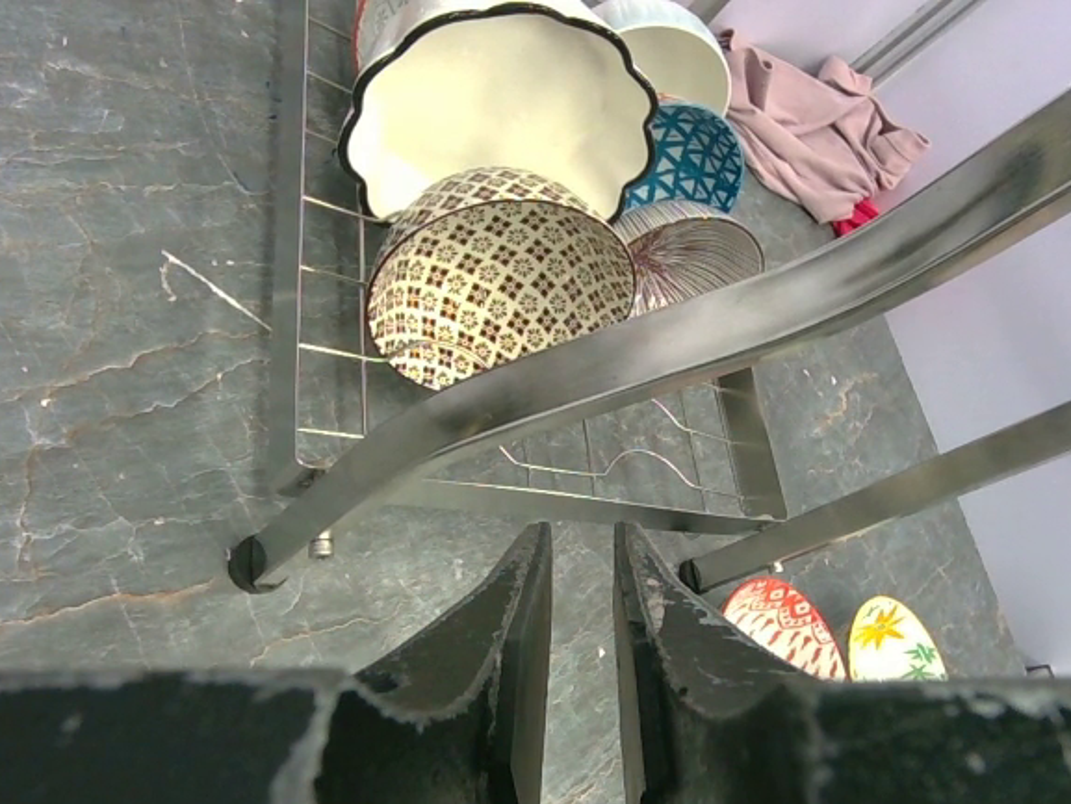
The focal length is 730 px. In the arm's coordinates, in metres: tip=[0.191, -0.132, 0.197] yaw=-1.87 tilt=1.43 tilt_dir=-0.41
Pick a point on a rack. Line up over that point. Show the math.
Rack: pixel (1066, 156)
Where the gripper would land: (272, 686)
Gap right in the picture ≈ 0.040 m
Gap up in the picture ≈ 0.054 m
Picture right, in the arm's axes = (cos(yaw), sin(yaw)) = (cos(-1.87), sin(-1.87)) = (-0.295, -0.956)
Picture up, in the arm's axes = (-sin(yaw), cos(yaw)) = (0.956, -0.295)
Move = gap right * picture right + gap up * picture up = 0.040 * (-0.295, -0.956) + 0.054 * (0.956, -0.295) = (0.040, -0.054) m
Target = tip + move = (0.191, -0.132) + (0.040, -0.054) = (0.231, -0.186) m
Length of the move = sqrt(0.040^2 + (-0.054)^2) = 0.067 m
Lined up before the move (within 0.02 m)? 0.067 >= 0.02, so no
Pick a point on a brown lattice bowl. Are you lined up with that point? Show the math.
Brown lattice bowl: pixel (496, 270)
Where the gripper would land: (272, 686)
Gap right in the picture ≈ 0.027 m
Gap up in the picture ≈ 0.154 m
Picture right, in the arm's axes = (cos(yaw), sin(yaw)) = (cos(-1.87), sin(-1.87)) = (-0.295, -0.956)
Picture up, in the arm's axes = (-sin(yaw), cos(yaw)) = (0.956, -0.295)
Move = gap right * picture right + gap up * picture up = 0.027 * (-0.295, -0.956) + 0.154 * (0.956, -0.295) = (0.139, -0.071) m
Target = tip + move = (0.191, -0.132) + (0.139, -0.071) = (0.330, -0.203) m
Length of the move = sqrt(0.139^2 + (-0.071)^2) = 0.156 m
Lined up (within 0.02 m)? 0.156 >= 0.02, so no
